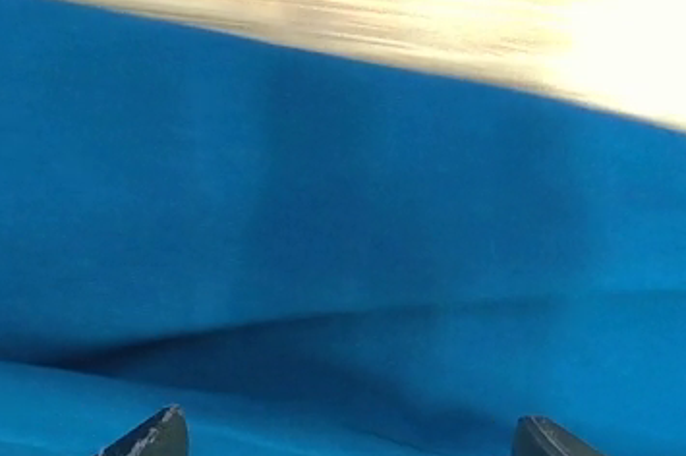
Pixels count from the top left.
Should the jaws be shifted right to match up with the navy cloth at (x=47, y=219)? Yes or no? no
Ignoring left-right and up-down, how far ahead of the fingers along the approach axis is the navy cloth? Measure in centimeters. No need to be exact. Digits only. 5
